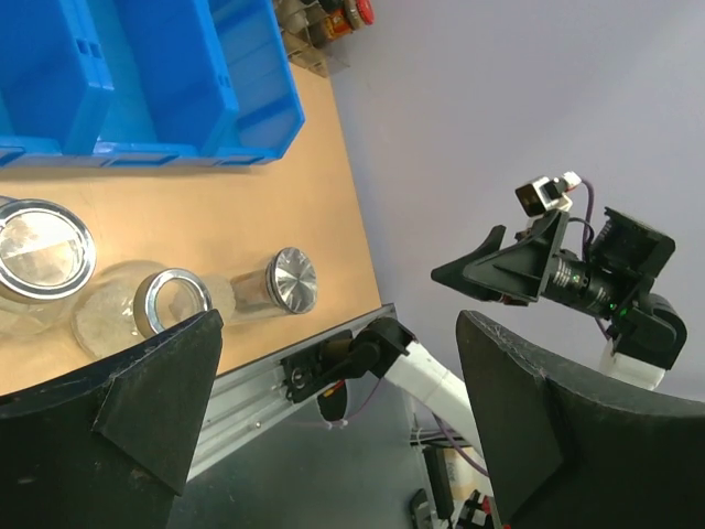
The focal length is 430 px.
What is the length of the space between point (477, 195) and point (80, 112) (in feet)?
2.27

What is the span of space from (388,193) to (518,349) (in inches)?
33.24

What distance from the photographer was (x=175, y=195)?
1.678ft

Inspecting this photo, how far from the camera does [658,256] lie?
44.2 cm

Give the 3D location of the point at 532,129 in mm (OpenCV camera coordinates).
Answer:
(330, -263, 799)

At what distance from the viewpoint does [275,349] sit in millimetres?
617

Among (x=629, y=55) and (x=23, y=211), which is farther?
(x=629, y=55)

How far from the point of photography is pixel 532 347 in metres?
0.10

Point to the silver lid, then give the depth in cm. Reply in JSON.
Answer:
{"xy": [292, 279], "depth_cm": 42.8}

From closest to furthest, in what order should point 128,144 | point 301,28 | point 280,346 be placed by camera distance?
point 128,144, point 280,346, point 301,28

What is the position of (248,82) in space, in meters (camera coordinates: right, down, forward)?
(-0.151, -0.266, 0.605)

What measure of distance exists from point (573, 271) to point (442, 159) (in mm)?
468

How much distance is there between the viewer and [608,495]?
6.4cm

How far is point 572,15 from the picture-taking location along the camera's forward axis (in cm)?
75.2

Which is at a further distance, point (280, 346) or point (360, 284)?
point (360, 284)

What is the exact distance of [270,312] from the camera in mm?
428

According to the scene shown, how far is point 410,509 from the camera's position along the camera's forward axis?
0.88 m

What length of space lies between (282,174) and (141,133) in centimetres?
26.1
